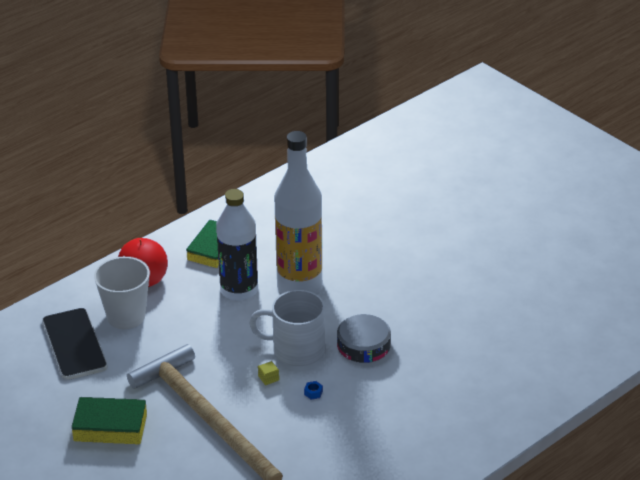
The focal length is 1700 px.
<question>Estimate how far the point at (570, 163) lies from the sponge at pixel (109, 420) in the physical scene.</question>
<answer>~1.03 m</answer>
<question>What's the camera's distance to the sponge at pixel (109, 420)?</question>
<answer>~2.53 m</answer>
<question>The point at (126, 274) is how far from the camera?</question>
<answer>~2.75 m</answer>
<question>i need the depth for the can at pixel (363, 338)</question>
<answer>~2.66 m</answer>
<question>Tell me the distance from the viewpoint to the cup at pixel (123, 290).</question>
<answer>~2.77 m</answer>
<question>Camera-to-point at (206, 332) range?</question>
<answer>~2.73 m</answer>
